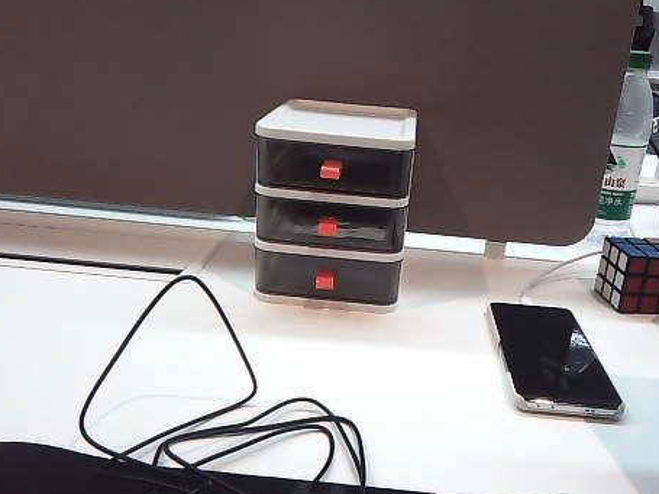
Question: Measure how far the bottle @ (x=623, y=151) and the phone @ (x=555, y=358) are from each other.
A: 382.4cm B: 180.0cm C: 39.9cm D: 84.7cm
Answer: C

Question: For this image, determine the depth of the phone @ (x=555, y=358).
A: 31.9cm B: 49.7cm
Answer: B

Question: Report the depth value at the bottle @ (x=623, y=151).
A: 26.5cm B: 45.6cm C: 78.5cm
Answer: C

